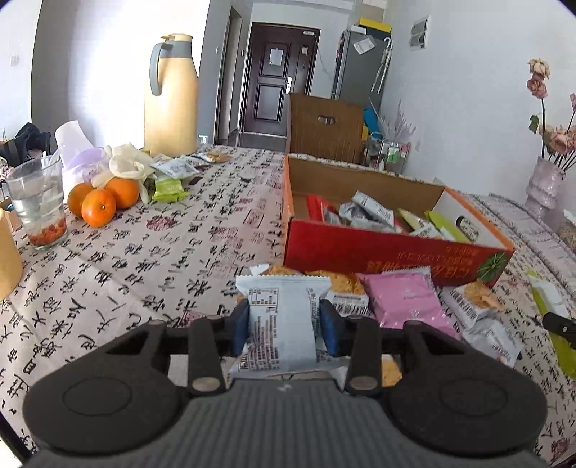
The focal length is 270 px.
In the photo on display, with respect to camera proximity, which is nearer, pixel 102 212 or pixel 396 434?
pixel 396 434

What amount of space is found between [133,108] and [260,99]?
250.3 cm

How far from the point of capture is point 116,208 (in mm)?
353

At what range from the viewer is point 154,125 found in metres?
0.538

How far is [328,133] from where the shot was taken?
120.5cm

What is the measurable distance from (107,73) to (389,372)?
347.8 centimetres

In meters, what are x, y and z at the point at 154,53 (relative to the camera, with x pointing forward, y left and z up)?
(0.418, 0.278, 0.393)

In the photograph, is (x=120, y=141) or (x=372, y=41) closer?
(x=372, y=41)

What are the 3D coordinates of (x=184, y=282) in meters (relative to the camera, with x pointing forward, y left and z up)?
(0.255, 0.101, -0.043)

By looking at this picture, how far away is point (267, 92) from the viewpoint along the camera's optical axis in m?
4.227

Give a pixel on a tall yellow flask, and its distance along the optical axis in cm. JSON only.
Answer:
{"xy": [171, 97], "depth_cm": 51.1}

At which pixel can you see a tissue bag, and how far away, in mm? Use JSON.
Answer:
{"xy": [77, 155], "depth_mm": 350}

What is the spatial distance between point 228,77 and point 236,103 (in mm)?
602

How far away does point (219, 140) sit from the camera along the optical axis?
360.7 cm

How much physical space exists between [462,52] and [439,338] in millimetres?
1932

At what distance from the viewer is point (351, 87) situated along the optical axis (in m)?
2.671

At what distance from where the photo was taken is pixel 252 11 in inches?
132.69

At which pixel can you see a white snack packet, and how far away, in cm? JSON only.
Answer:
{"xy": [283, 317], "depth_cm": 13.0}

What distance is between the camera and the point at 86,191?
1.002 feet

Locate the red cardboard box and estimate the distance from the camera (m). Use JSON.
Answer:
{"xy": [389, 248], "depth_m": 0.264}

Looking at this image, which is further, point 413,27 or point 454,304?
point 413,27
